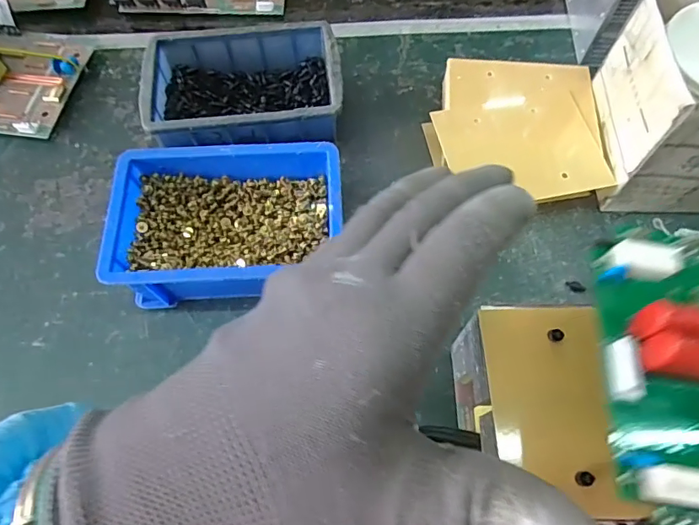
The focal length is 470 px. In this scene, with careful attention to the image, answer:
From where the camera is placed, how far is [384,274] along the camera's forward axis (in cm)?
15.4

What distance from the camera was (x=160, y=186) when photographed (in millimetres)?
325

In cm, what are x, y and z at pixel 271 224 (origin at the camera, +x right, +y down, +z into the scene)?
(-5.4, -2.6, 32.4)

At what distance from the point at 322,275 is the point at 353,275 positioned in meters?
0.01

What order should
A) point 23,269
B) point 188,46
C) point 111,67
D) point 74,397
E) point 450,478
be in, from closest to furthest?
point 450,478 → point 74,397 → point 23,269 → point 188,46 → point 111,67

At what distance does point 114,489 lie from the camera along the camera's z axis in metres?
0.13

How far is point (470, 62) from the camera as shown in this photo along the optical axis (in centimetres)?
38.3

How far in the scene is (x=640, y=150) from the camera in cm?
30.2

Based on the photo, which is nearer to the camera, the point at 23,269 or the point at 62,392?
the point at 62,392

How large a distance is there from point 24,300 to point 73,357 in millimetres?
59

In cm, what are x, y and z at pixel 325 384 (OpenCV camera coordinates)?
(-0.7, 3.4, 13.1)

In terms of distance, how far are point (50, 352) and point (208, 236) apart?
13.1 centimetres

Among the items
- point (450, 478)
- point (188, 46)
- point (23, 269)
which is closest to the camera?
point (450, 478)

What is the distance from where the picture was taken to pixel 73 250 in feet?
1.14

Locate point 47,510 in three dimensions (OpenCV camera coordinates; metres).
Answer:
(-0.085, 0.070, 0.133)

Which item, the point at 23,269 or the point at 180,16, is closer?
the point at 23,269

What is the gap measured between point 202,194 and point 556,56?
1.098 feet

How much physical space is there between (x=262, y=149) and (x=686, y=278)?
0.803 ft

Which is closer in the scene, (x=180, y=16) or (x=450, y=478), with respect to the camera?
(x=450, y=478)

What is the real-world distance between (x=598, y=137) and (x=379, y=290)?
28.4cm

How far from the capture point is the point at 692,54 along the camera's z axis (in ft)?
1.11

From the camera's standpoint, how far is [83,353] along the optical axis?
31.7cm

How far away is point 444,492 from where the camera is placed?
13.0 cm
